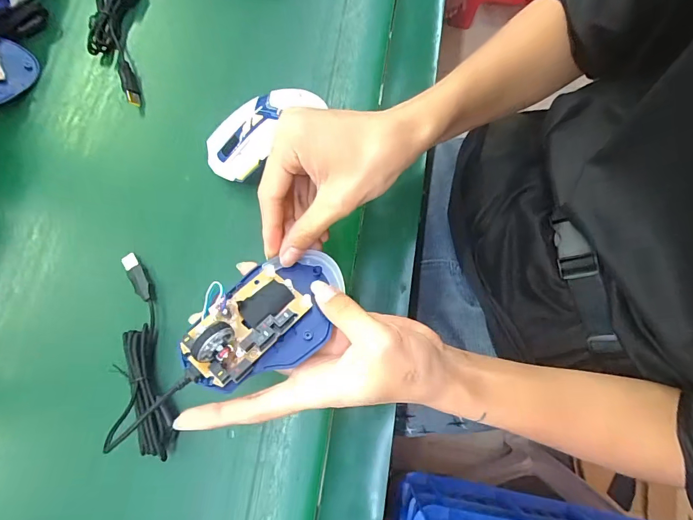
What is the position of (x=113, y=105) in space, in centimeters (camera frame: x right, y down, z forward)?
(-24.0, -15.9, 39.9)

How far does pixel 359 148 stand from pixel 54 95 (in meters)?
0.35

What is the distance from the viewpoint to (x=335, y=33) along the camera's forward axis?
40.4 cm

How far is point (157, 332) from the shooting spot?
0.33m

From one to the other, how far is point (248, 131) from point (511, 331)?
0.30m

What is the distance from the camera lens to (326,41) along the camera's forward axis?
405 millimetres

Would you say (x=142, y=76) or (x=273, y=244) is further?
(x=142, y=76)

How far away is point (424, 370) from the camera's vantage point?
0.776 feet

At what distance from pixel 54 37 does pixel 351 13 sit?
1.059ft

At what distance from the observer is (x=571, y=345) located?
13.67 inches

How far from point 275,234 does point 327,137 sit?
0.07 metres

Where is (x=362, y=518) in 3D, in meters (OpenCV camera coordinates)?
(0.012, 0.195, 0.293)

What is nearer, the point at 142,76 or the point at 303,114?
the point at 303,114

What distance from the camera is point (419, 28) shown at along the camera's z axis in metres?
0.41

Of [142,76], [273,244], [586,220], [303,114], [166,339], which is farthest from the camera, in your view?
[142,76]

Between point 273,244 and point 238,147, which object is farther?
point 238,147

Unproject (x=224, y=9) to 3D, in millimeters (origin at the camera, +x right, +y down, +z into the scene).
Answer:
(-131, -269, 416)

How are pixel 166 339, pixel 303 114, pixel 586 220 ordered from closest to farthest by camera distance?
pixel 303 114
pixel 586 220
pixel 166 339

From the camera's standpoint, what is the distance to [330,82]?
1.294ft

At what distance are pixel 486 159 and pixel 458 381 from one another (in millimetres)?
269

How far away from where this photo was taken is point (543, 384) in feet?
0.93

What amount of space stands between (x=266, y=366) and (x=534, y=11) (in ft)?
1.16

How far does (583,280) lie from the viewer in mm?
323
